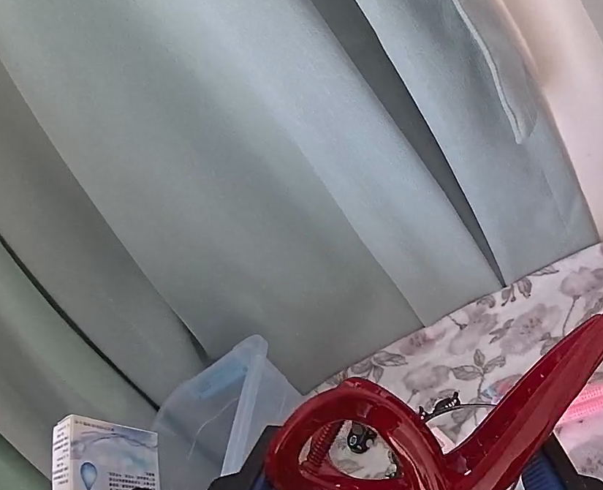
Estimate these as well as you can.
The z-distance from the camera to point (x=262, y=126) is 432 millimeters.
The range from the camera to point (x=158, y=71) is 415 millimeters.
From the viewpoint of this photo, point (x=569, y=44) is 369 millimeters away.
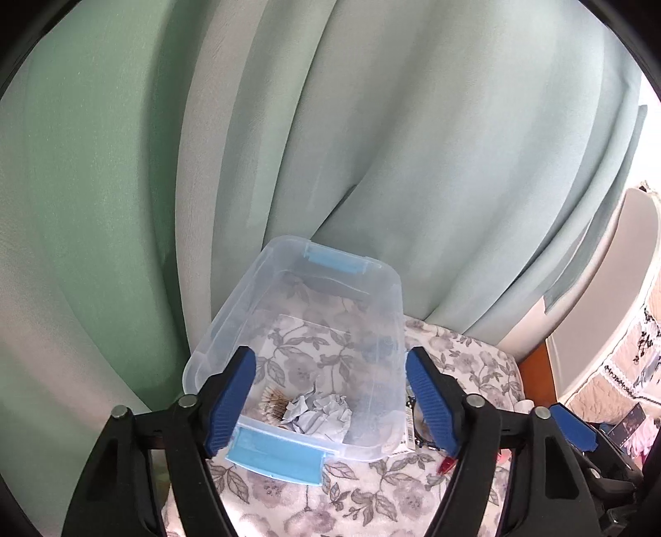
The z-distance from the camera to point (x=375, y=304) is 429 millimeters.
The range from the camera to point (x=357, y=173) is 374 millimeters.
From the viewpoint of this photo, point (x=123, y=290) is 241 millimeters away.
